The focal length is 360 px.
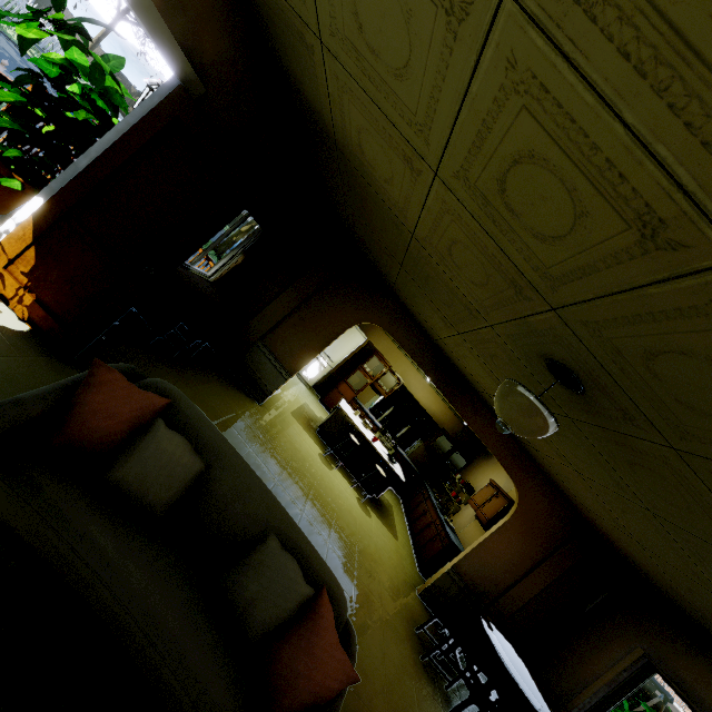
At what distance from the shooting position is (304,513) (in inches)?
174

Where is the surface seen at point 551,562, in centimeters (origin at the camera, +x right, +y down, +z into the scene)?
(311, 329, 567)

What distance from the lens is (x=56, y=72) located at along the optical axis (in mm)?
3729

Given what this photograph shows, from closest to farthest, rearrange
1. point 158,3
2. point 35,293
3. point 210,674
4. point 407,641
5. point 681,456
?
point 210,674, point 681,456, point 158,3, point 35,293, point 407,641

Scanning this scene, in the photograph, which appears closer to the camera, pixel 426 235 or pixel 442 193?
pixel 442 193

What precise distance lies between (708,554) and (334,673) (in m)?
2.79

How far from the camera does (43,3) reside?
3147cm

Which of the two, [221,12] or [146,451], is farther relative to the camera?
[221,12]

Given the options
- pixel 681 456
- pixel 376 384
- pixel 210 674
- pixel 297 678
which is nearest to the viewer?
pixel 210 674

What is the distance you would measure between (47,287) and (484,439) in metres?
5.70

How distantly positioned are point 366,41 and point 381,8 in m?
0.25

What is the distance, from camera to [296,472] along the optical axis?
5145 mm

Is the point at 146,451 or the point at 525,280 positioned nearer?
the point at 146,451

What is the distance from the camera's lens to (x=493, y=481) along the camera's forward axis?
25.5 feet

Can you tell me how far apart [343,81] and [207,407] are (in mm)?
3545

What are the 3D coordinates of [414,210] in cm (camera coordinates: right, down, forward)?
(43, -106, 261)

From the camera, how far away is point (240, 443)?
434cm

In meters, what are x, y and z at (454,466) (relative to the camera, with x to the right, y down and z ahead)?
(2.92, 3.28, 10.55)

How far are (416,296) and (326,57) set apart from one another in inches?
106

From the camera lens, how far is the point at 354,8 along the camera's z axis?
158cm

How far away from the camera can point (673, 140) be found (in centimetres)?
92

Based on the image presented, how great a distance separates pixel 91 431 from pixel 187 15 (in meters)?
2.66

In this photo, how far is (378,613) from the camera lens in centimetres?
420
